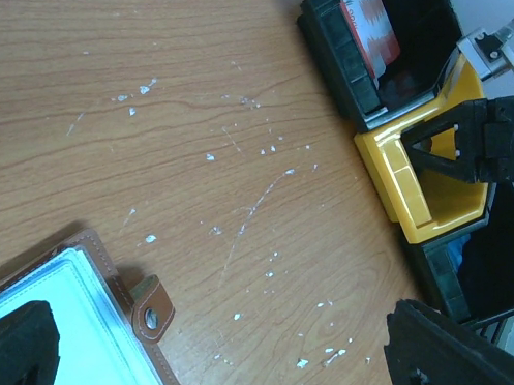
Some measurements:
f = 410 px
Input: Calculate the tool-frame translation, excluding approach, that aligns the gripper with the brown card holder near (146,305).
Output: left 3.4 cm; down 6.0 cm
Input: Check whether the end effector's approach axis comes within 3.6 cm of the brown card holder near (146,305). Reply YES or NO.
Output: NO
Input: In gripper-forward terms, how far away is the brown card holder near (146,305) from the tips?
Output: approximately 7.3 cm
